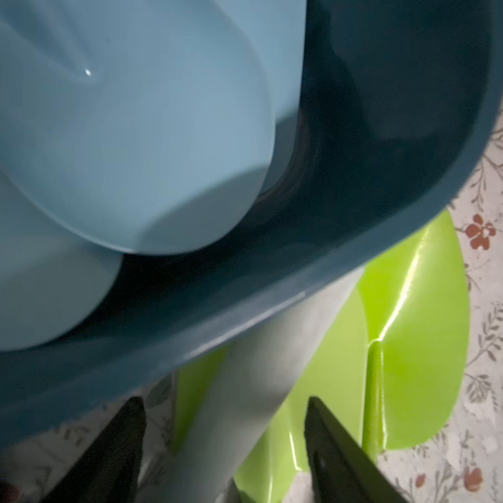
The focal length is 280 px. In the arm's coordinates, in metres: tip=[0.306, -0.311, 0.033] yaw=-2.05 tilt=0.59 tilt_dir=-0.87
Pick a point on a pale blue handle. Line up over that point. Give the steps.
Pale blue handle: at (249, 366)
Going straight down, the gripper lands at: (222, 410)
Gap right in the picture ≈ 0.006 m
Gap up in the picture ≈ 0.018 m
Picture right, in the arm's axes = (cos(yaw), sin(yaw)) = (cos(-2.05), sin(-2.05)) = (-0.461, -0.887)
Picture up, in the arm's axes = (-sin(yaw), cos(yaw)) = (0.887, -0.461)
Move = gap right * picture right + gap up * picture up = 0.006 * (-0.461, -0.887) + 0.018 * (0.887, -0.461) = (0.013, -0.014) m
Target = tip + move = (0.306, -0.311) + (0.013, -0.014) = (0.319, -0.325) m
Length of the move = sqrt(0.013^2 + (-0.014)^2) = 0.019 m
Lined up to begin with (within 0.02 m)? 0.019 < 0.02, so yes
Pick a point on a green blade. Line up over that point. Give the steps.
Green blade: at (416, 326)
Going straight down, the gripper lands at: (222, 410)
Gap right in the picture ≈ 0.089 m
Gap up in the picture ≈ 0.022 m
Picture right, in the arm's axes = (cos(yaw), sin(yaw)) = (cos(-2.05), sin(-2.05)) = (-0.461, -0.887)
Picture up, in the arm's axes = (-sin(yaw), cos(yaw)) = (0.887, -0.461)
Move = gap right * picture right + gap up * picture up = 0.089 * (-0.461, -0.887) + 0.022 * (0.887, -0.461) = (-0.022, -0.089) m
Target = tip + move = (0.306, -0.311) + (-0.022, -0.089) = (0.284, -0.400) m
Length of the move = sqrt((-0.022)^2 + (-0.089)^2) = 0.092 m
Lined up to begin with (within 0.02 m)? 0.092 >= 0.02, so no
